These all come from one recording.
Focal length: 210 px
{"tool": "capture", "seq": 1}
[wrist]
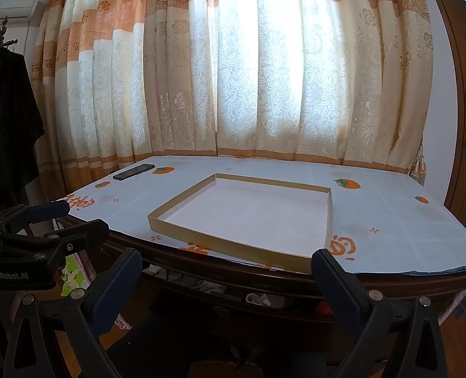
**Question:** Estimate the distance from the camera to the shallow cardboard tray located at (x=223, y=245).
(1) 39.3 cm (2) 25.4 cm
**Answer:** 2

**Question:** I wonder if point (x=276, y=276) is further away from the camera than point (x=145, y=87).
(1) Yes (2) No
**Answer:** 2

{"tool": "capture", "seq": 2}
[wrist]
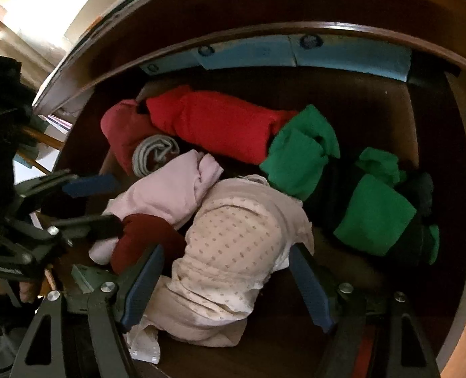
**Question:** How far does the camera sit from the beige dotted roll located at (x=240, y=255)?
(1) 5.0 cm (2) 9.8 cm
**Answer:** 2

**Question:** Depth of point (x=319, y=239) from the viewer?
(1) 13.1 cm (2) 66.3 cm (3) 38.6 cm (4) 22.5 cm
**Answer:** 1

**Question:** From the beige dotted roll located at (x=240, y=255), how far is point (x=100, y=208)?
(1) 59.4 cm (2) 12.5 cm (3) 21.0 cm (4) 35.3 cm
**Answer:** 3

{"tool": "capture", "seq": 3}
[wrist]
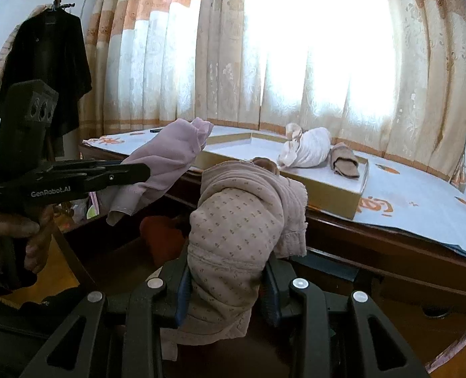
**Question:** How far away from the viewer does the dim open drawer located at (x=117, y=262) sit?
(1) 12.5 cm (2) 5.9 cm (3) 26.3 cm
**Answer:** 3

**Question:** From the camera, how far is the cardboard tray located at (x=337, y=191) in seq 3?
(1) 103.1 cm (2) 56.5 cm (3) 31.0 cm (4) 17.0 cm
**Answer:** 4

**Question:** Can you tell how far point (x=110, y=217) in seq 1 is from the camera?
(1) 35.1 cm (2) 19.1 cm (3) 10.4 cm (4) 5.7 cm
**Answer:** 1

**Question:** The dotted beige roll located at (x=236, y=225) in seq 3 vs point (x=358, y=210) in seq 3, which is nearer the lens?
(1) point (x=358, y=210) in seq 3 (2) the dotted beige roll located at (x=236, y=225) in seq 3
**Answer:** 2

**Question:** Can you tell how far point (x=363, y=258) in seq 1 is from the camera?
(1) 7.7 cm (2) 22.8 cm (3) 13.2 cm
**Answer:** 2

